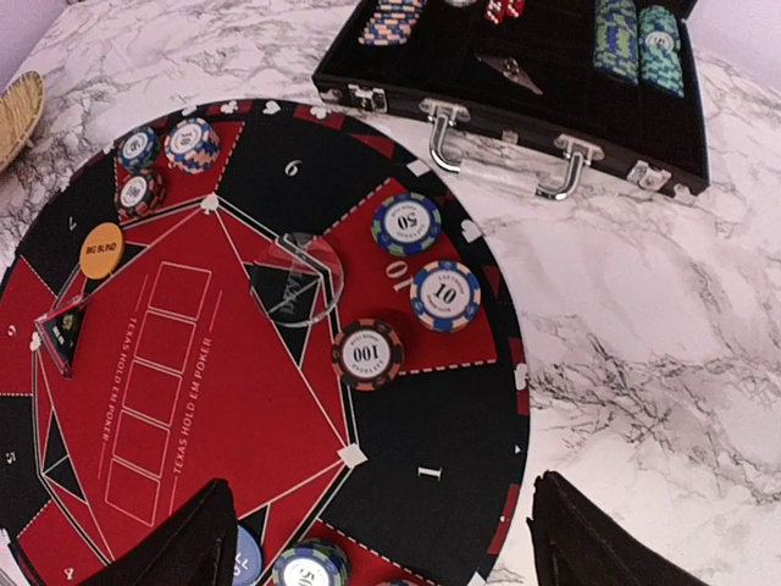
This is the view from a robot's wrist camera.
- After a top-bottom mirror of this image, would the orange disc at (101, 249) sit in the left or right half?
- left
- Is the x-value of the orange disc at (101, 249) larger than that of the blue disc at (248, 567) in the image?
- no
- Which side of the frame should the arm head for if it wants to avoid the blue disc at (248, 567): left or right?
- right
